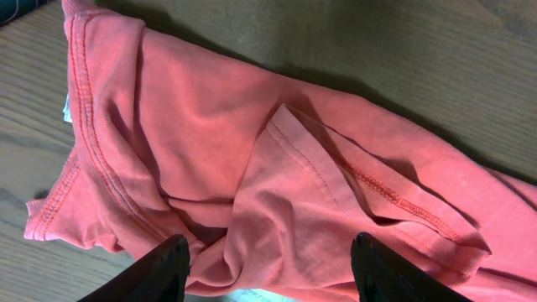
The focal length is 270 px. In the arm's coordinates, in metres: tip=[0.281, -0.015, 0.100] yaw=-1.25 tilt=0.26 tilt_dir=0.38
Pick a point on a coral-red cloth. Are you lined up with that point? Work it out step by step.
Coral-red cloth: at (243, 158)
Where the gripper would land: (271, 179)
Offset right in the picture ≈ -0.018 m
Offset up in the picture ≈ 0.011 m
Picture right, in the arm's axes = (cos(yaw), sin(yaw)) = (cos(-1.25), sin(-1.25)) = (0.315, -0.949)
Picture up, in the arm's axes = (-sin(yaw), cos(yaw)) = (0.949, 0.315)
Move = offset right × picture right + offset up × picture up = -0.018 × (0.315, -0.949) + 0.011 × (0.949, 0.315) = (0.005, 0.021) m
Goal = tip + move = (0.281, -0.015) + (0.005, 0.021) = (0.286, 0.006) m
Length of the move = √(0.005² + 0.021²) = 0.022 m
Lined up (within 0.02 m)? 0.022 ≥ 0.02, so no
